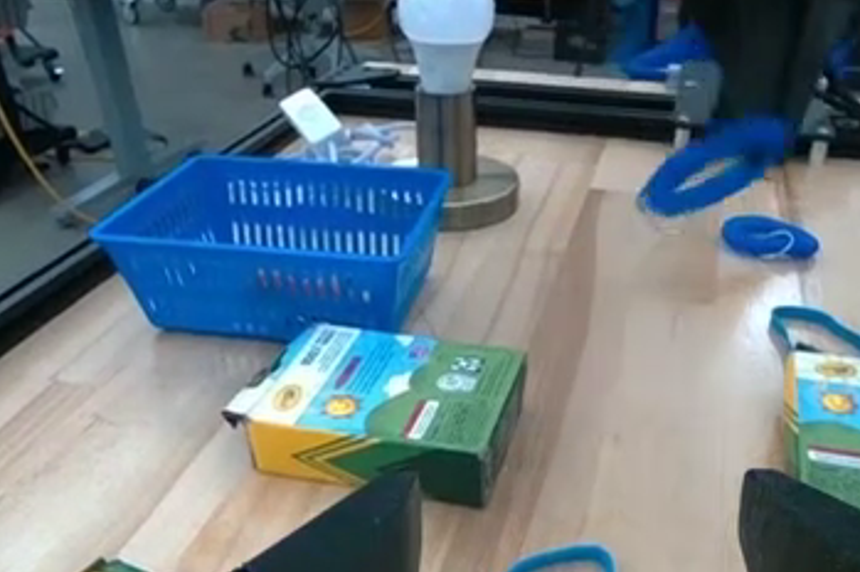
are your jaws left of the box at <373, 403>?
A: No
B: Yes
A
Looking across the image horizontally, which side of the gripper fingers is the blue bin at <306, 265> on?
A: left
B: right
A
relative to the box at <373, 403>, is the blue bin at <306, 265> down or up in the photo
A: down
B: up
B
